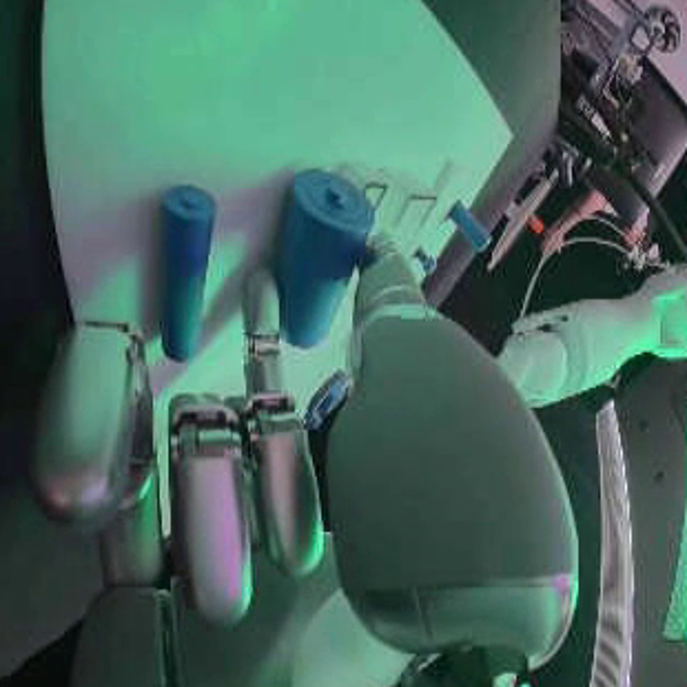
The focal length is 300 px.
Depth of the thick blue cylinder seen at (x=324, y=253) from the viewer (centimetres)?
around 11.2 centimetres

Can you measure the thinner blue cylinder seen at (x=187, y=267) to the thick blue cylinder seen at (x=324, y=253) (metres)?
around 0.054 metres

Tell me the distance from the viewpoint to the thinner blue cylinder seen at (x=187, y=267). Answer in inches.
around 3.0 inches

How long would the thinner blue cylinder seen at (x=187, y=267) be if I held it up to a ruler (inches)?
around 2.0 inches

